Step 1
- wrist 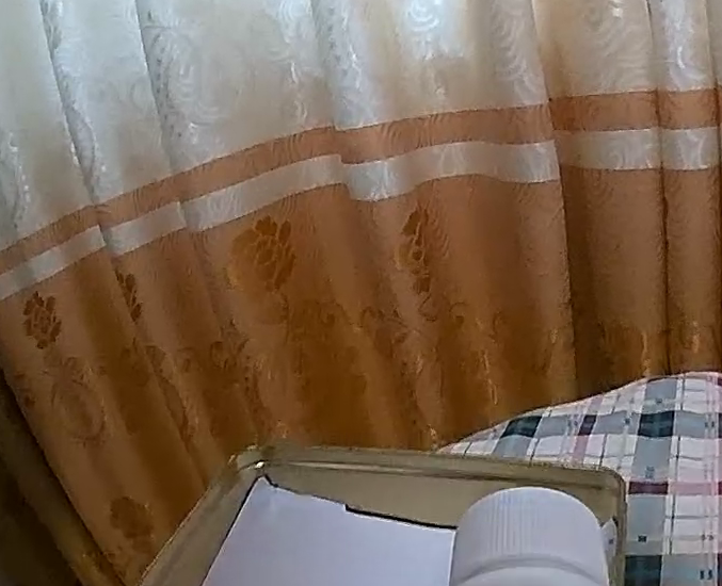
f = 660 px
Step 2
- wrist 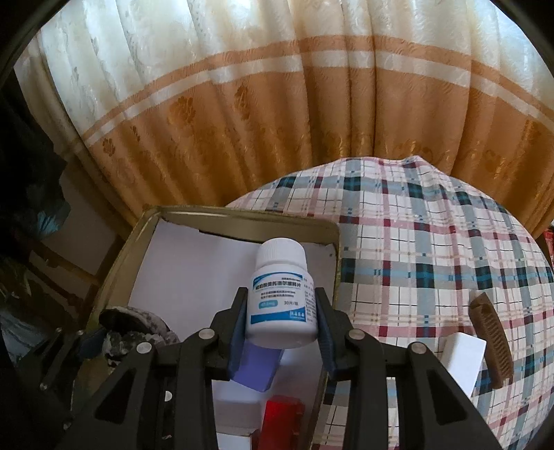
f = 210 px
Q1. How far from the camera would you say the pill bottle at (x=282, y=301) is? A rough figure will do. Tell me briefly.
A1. It's 9 cm away.

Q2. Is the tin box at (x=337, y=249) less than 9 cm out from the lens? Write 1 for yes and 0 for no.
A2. 0

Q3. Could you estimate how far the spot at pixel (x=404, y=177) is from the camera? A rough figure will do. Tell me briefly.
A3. 23 cm, roughly.

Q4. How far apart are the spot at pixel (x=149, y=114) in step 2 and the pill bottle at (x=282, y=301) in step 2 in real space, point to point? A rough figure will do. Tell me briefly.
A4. 63 cm or so.

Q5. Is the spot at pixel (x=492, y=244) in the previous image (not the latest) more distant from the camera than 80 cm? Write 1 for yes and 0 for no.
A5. 0

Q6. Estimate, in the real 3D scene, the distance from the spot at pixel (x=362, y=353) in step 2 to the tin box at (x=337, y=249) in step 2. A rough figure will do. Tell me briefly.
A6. My estimate is 9 cm.

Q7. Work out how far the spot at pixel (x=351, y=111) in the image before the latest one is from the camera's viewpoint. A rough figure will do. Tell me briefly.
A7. The depth is 55 cm.

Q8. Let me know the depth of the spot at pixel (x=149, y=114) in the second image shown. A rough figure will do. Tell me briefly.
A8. About 44 cm from the camera.

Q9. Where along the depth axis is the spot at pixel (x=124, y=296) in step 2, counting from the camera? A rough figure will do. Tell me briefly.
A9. It's roughly 17 cm from the lens.

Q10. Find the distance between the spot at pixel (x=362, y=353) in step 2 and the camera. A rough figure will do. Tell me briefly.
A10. Around 6 cm.

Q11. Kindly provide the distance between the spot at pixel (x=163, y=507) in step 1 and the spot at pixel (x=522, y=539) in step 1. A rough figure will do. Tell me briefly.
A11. Straight line: 96 cm.

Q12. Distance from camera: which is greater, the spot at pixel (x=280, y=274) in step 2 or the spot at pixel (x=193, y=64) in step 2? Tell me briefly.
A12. That's the spot at pixel (x=193, y=64) in step 2.

